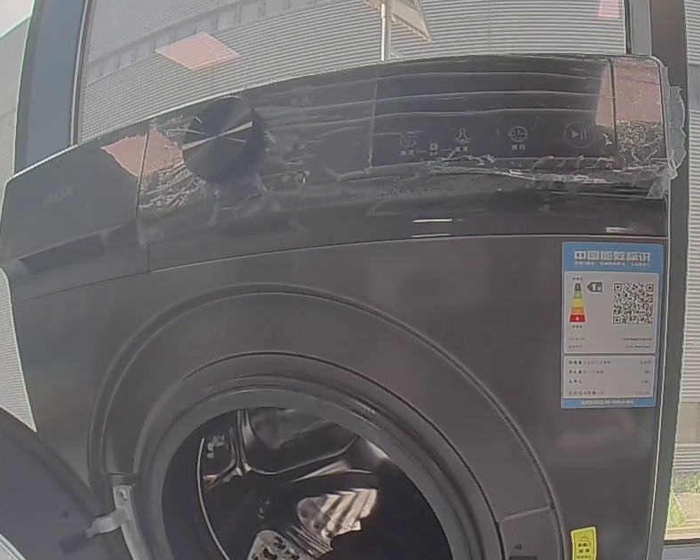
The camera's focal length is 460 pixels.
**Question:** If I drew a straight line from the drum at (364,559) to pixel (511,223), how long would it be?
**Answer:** The distance from the drum at (364,559) to pixel (511,223) is 42.9 cm.

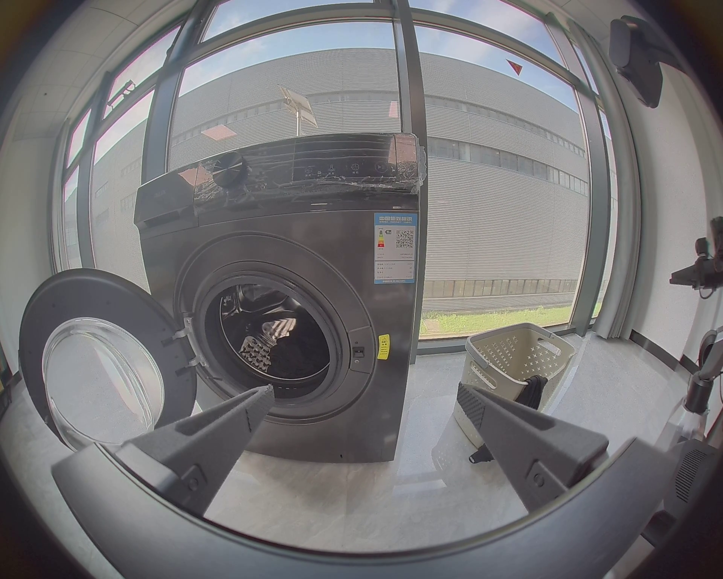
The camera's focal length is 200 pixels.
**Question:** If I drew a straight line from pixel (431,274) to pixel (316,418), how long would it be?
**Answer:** The distance from pixel (431,274) to pixel (316,418) is 83.0 cm.

